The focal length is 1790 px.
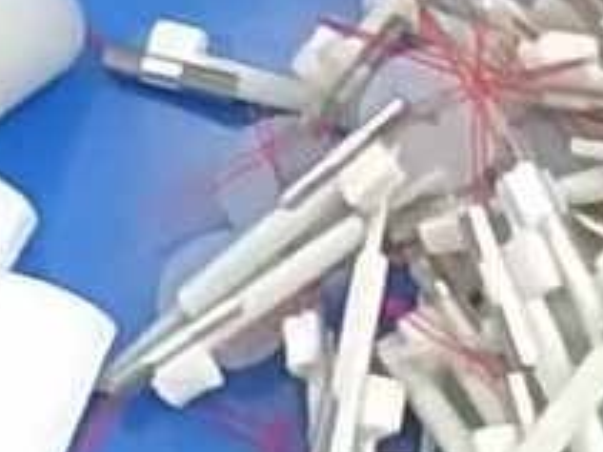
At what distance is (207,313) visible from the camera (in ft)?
0.873

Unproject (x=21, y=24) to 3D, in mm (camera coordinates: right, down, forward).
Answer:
(-44, -31, 281)

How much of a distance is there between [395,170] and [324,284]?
0.020m

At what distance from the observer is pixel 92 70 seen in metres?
0.296

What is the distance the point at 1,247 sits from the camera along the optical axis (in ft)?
0.899

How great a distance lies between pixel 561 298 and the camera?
9.76 inches

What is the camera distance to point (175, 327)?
10.50 inches

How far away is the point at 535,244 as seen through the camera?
0.247m

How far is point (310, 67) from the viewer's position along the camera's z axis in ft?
0.905

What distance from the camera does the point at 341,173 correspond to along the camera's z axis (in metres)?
0.260

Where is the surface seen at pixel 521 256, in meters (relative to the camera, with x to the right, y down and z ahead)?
(0.030, 0.004, 0.247)

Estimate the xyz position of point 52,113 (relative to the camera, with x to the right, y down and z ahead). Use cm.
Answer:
(-4.0, -1.8, 29.1)

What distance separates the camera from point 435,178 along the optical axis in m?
0.263
